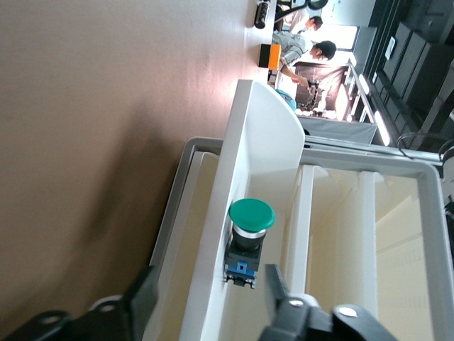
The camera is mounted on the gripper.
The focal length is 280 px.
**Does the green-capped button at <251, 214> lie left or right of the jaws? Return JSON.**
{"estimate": "right"}

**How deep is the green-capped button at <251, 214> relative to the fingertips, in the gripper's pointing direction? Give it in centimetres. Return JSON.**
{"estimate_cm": 2.2}

